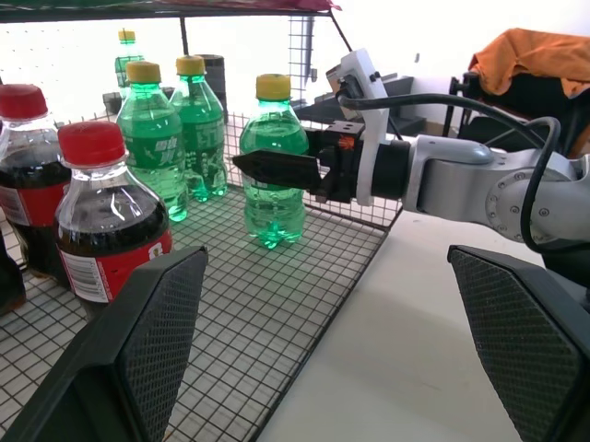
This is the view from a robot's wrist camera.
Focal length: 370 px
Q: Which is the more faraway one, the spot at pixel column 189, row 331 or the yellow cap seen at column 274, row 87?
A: yellow cap seen at column 274, row 87
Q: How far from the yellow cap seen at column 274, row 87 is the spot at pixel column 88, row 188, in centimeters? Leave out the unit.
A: 15.8
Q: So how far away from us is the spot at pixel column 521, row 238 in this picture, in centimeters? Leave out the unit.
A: 24.4
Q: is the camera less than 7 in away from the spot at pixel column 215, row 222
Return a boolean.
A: False
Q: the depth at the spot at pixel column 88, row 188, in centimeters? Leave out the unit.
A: 19.0
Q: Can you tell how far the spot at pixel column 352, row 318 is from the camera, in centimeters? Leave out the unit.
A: 29.1
